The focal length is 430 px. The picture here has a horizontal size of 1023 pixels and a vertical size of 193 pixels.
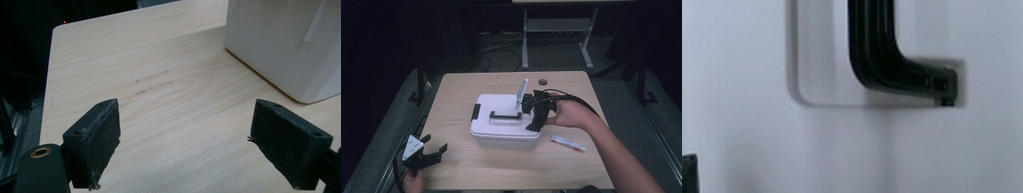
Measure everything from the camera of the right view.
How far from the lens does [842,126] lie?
0.441ft

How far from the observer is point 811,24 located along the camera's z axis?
0.454 ft

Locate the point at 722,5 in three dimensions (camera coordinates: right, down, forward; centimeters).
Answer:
(-3.9, -2.7, 12.9)

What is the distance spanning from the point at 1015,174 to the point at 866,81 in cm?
6.3

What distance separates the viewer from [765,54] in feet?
0.43

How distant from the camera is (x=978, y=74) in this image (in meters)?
0.15

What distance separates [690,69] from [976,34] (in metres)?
0.09

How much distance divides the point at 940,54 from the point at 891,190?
47mm

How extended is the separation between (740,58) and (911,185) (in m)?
0.07

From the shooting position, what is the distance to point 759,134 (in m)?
0.13

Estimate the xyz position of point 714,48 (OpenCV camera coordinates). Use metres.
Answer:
(-0.041, -0.014, 0.127)

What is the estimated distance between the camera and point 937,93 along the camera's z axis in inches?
5.43

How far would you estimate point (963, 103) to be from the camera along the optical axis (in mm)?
147

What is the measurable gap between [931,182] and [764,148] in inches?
2.19

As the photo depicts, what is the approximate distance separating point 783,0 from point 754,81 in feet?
0.09

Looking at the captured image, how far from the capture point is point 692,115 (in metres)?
0.12

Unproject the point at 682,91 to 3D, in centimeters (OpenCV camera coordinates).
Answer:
(-5.0, -0.1, 12.4)

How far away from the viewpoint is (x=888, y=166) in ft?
0.45
